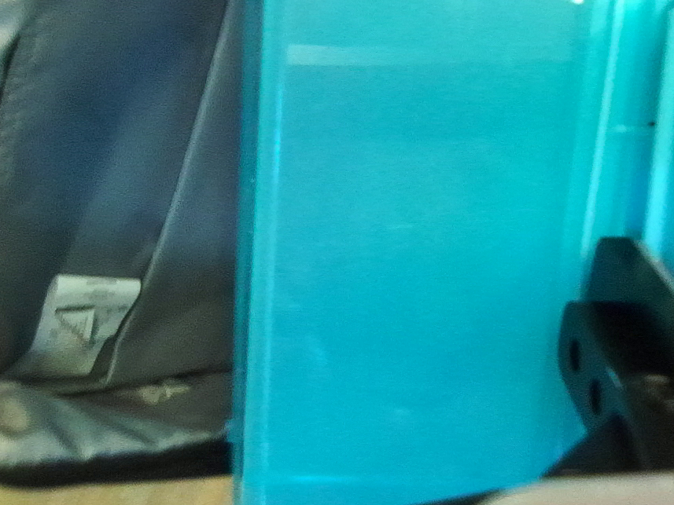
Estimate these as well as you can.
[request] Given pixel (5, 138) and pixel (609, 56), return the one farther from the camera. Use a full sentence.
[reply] From the camera's viewpoint, the farther of pixel (5, 138) and pixel (609, 56) is pixel (5, 138).
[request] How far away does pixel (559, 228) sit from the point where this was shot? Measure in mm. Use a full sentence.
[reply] Relative to the camera, pixel (559, 228) sits at a depth of 167 millimeters.
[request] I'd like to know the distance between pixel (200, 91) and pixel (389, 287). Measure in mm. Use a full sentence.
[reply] Taking depth into account, pixel (200, 91) and pixel (389, 287) are 258 millimeters apart.
